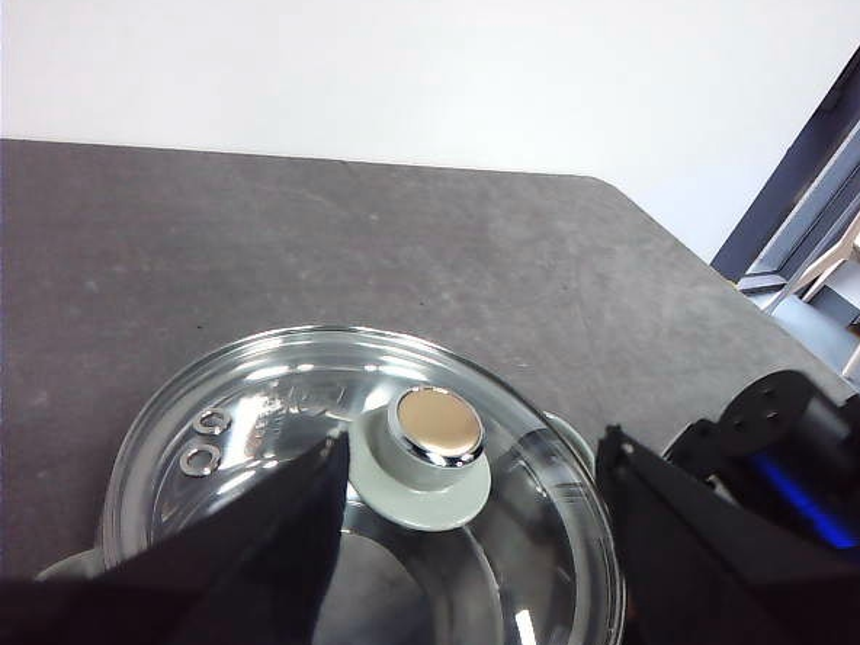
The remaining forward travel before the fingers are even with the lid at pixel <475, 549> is 19 centimetres.
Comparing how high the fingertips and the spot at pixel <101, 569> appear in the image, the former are higher.
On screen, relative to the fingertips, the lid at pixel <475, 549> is lower.
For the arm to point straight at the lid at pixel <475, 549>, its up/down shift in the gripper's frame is 18 centimetres down.
